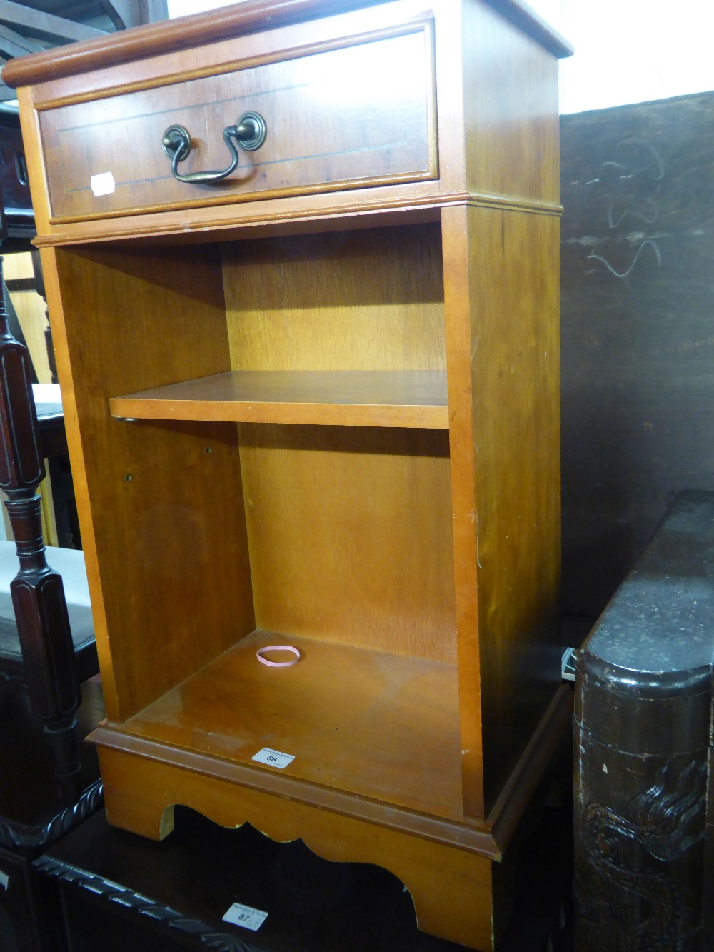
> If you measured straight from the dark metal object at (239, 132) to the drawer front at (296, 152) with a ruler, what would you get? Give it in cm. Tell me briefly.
They're about 5.6 cm apart.
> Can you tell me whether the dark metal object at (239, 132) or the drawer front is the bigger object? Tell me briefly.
The drawer front is the bigger object.
